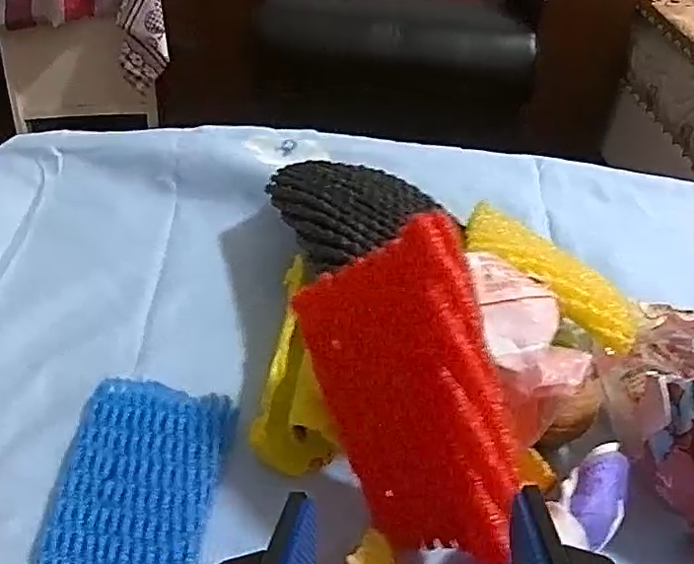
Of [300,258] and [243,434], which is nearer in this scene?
[243,434]

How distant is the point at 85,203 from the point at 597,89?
42.47 inches

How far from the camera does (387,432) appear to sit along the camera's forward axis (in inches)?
6.53

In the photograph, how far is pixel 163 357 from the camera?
0.244m

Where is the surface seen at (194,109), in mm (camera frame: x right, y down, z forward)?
(-314, -354, 1184)

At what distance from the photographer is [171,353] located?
0.245m

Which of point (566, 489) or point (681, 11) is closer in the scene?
point (566, 489)

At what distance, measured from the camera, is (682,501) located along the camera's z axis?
0.175 m

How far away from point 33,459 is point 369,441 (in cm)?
13.1

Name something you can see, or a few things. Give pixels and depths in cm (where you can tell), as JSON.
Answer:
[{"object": "black armchair", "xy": [395, 42], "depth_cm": 106.0}, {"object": "red foam net", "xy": [411, 390]}, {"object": "light blue tablecloth", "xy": [36, 251], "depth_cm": 28.8}]

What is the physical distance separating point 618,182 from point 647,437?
21.4cm

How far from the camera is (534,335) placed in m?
0.187

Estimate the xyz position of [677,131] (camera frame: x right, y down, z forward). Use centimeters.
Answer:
(54.8, -27.0, 89.9)

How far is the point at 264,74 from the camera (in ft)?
3.703

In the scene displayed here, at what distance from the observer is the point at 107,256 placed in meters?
0.288

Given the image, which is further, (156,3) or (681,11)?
(156,3)

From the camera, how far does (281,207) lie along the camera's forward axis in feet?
0.881

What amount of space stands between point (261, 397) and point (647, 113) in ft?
3.435
